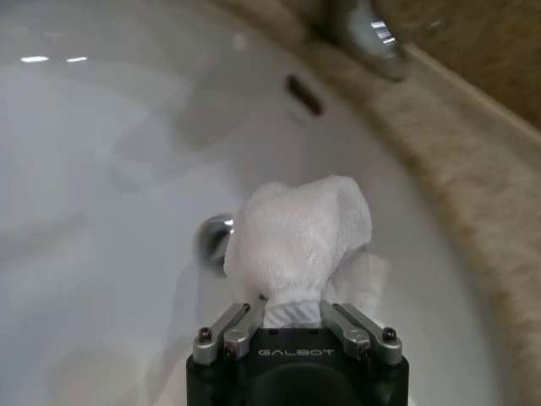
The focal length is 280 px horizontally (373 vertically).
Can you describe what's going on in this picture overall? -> A black and silver gripper is holding a bunched white cloth over a glossy white sink. A metal drain fitting shows beside the cloth, and a dark oblong slot sits near the rim. A brownish stone-look counter runs along the right side, with part of a shiny metal fixture at the top.
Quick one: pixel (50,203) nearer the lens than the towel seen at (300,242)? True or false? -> false
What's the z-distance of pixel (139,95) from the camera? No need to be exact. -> ~33 cm
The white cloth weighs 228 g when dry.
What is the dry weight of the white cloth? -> The white cloth weighs 228 g when dry.
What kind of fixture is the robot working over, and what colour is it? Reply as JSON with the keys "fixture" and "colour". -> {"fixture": "sink basin", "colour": "white"}
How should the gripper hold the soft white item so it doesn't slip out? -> Pinch a thick bunched fold firmly.
